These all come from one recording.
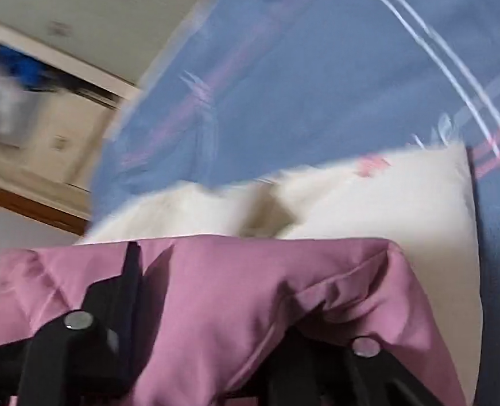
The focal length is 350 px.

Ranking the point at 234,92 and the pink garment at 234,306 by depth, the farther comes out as the point at 234,92.
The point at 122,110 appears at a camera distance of 919 mm.
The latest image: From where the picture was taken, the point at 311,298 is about 83 mm away.
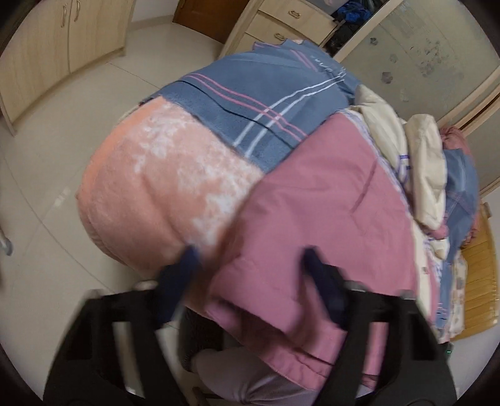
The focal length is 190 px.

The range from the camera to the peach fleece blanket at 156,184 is 115 mm.
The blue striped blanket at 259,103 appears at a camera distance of 190 mm.
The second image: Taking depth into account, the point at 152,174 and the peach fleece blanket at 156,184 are 8 mm apart.
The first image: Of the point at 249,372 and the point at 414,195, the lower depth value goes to the point at 249,372.
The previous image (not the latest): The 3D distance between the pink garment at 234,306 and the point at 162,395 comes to 26 mm.
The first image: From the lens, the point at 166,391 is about 67 mm away.
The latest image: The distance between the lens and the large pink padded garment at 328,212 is 136 mm.
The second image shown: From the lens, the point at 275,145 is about 164 mm away.
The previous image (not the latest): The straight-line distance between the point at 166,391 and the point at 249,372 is 18 mm.
